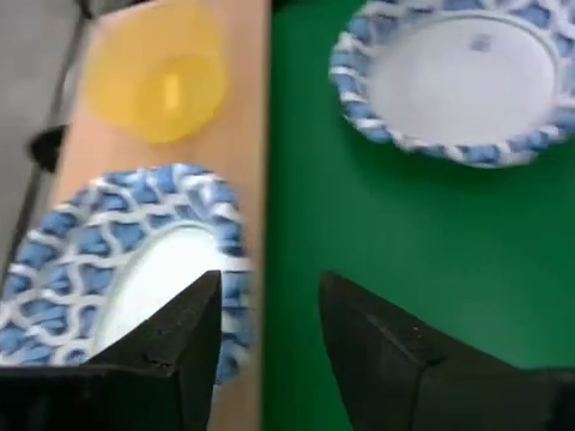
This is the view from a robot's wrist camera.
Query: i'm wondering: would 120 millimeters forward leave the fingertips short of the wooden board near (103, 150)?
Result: yep
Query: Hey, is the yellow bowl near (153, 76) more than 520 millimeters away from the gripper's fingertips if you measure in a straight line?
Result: nope
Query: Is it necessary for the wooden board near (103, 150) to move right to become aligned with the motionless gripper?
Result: yep
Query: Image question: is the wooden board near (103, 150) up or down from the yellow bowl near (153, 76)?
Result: down
